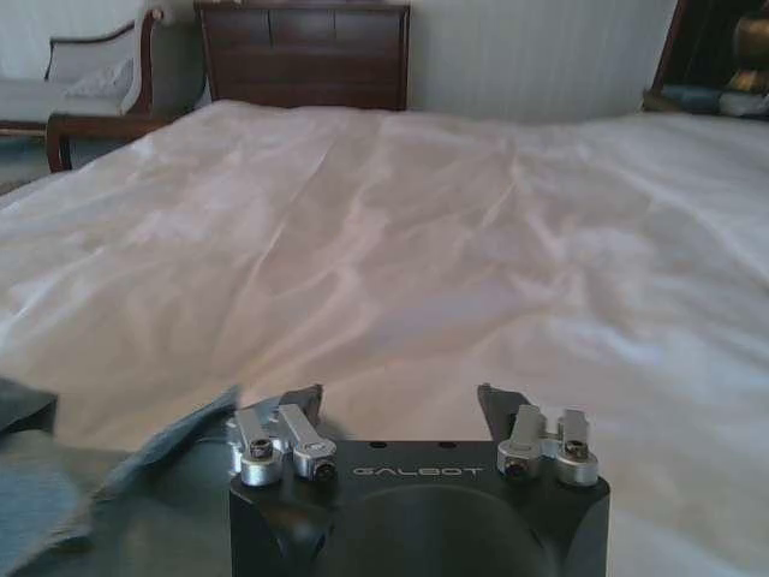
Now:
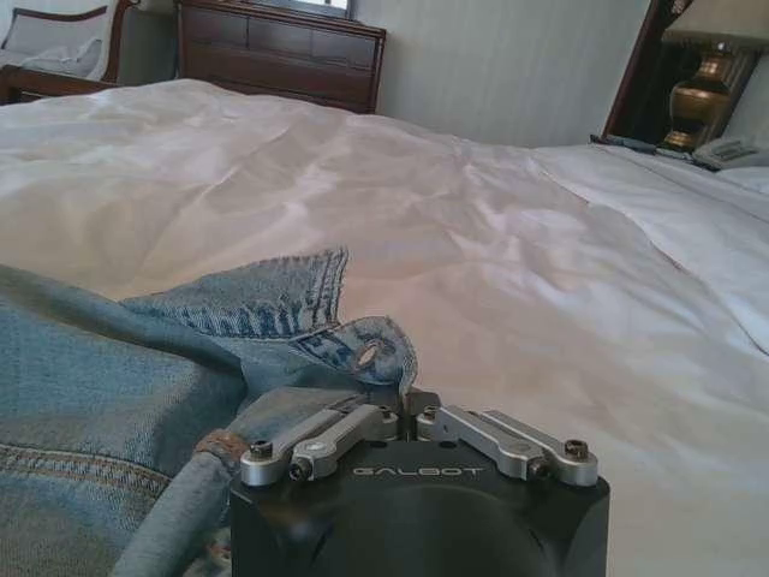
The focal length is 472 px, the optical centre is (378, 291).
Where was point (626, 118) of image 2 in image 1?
[680, 54]
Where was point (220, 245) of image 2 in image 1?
[280, 332]
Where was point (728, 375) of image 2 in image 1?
out of view
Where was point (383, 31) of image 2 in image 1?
[407, 6]
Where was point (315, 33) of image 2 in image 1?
[337, 17]
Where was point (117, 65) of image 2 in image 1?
[150, 84]
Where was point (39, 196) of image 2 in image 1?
[107, 303]
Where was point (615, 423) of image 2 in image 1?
[716, 533]
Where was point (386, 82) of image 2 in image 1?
[415, 56]
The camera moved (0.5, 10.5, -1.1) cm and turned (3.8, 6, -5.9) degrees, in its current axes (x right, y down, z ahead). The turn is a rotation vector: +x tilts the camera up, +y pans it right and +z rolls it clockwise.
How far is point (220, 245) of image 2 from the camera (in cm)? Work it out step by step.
Same point in image 1: (280, 332)
Lens distortion: small
With the camera's turn undone = (280, 332) rotated by (-3.8, -6, 5.9) degrees = (221, 352)
Parallax in y = 352 - 245 = 107 px
Pixels from centre = 352 - 291 = 61 px
Depth = (focal length × move down - pixels from centre × move ahead) / parallax = (472 × 10.5 - 61 × (-1.1)) / 107 = (4956 - (-67.1)) / 107 = 5023.1 / 107 = 46.9 cm
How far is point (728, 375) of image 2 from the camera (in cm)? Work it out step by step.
Same point in image 1: out of view, so can't triangulate
Depth ≈ 39.6 cm
